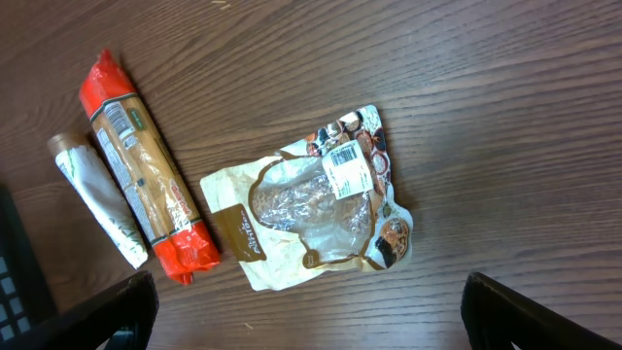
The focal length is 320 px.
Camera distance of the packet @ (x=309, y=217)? About 12.7 inches.
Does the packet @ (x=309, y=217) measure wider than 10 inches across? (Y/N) N
